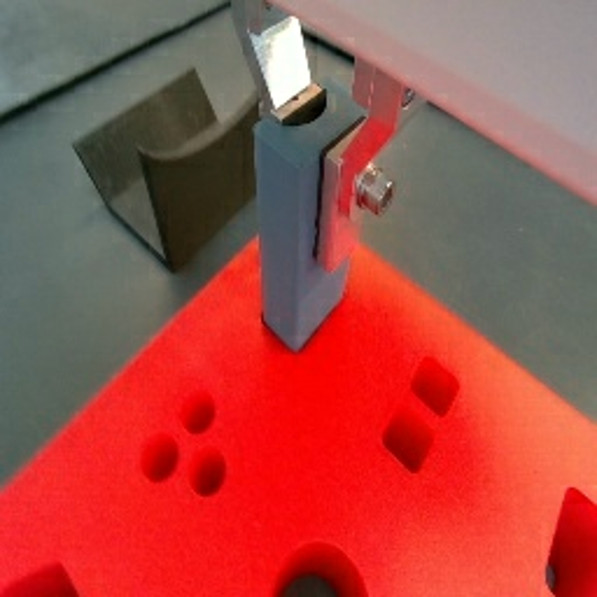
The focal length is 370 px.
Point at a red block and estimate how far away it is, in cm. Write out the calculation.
Location: (248, 460)
Endpoints: (73, 419), (588, 419)
Size in pixels = 588 − 73 = 515 px
True size ≈ 22.4 cm
Distance from the camera = focal length × true size / size in pixels = 370 × 22.4 / 515 = 16.1 cm
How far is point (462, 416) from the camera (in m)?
0.159
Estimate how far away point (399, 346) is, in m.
0.176
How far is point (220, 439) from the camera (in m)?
0.152
